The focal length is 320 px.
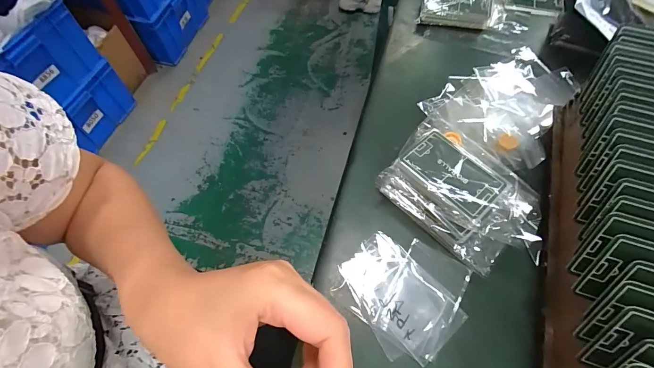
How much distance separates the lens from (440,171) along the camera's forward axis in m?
0.295

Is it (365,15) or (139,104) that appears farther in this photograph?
(365,15)

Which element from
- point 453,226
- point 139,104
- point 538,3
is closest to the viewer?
point 453,226

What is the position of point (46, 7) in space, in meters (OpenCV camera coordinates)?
(-0.829, -0.521, 0.946)

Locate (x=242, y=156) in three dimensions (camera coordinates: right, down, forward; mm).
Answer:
(-332, -106, 1258)

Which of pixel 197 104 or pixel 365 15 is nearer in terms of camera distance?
pixel 197 104

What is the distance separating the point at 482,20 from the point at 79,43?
1232 mm

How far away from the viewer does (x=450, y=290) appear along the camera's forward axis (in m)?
0.282

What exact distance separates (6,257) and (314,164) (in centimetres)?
105.1

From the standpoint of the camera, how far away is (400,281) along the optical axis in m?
0.288

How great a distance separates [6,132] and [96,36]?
147.2 centimetres

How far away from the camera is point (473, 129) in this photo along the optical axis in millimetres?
356

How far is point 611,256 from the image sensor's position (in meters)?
0.200

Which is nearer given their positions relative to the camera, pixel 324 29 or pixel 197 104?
pixel 197 104

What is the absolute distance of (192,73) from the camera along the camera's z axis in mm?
1502

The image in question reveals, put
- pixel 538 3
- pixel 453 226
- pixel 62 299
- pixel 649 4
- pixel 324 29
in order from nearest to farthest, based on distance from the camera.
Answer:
pixel 62 299
pixel 453 226
pixel 649 4
pixel 538 3
pixel 324 29

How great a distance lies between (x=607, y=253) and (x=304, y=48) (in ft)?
5.035

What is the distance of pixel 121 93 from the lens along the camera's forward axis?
1274mm

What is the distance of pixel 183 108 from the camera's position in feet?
4.474

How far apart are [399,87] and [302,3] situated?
1.723 m

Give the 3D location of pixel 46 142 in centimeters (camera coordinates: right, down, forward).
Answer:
(-18.3, -2.7, 20.9)

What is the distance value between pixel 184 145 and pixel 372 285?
121.2 centimetres

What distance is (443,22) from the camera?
1.465 feet
